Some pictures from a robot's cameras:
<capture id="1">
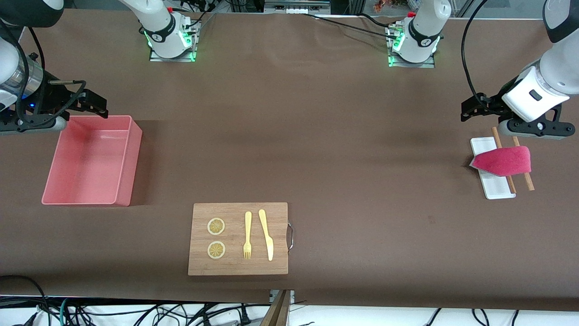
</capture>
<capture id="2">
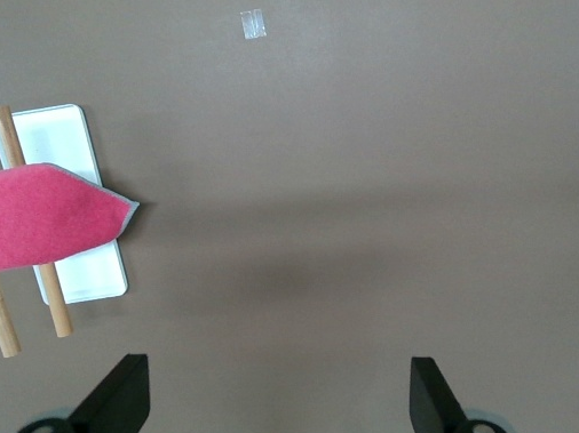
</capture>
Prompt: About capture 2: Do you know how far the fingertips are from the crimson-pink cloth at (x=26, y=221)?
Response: around 0.372 meters

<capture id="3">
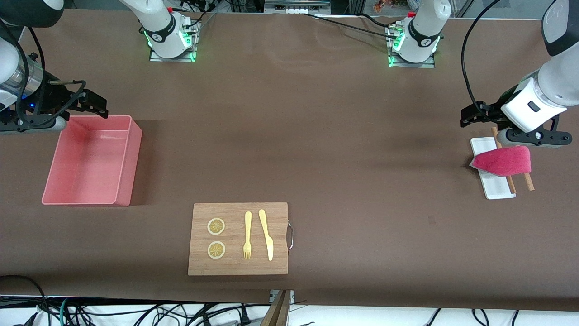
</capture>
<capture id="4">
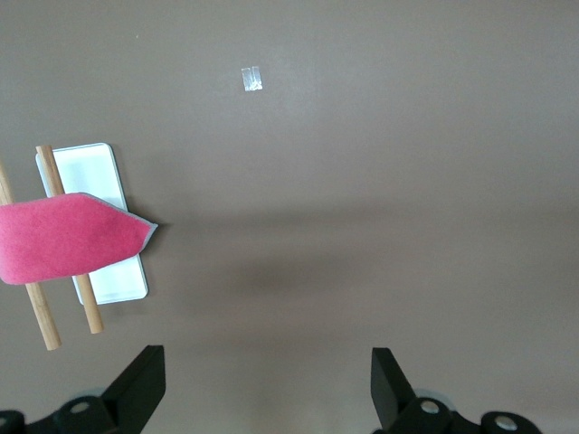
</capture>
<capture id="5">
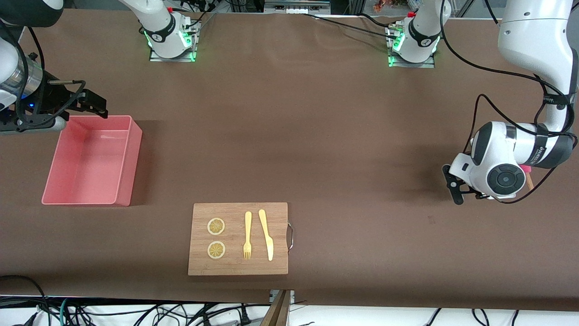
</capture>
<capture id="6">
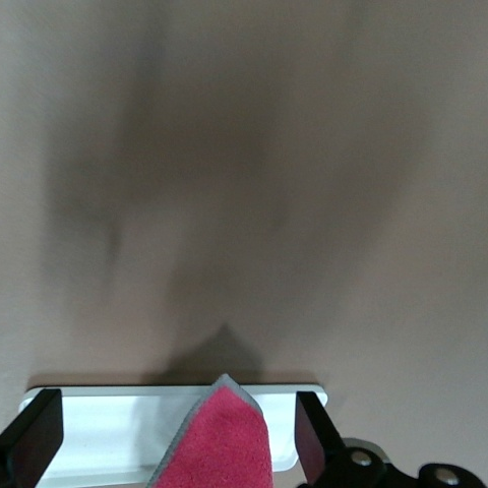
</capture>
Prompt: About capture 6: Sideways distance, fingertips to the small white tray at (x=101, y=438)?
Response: left by 0.071 meters

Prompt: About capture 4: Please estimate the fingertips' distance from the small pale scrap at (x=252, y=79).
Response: around 0.413 meters

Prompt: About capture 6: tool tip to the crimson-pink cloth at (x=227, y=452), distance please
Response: around 0.096 meters

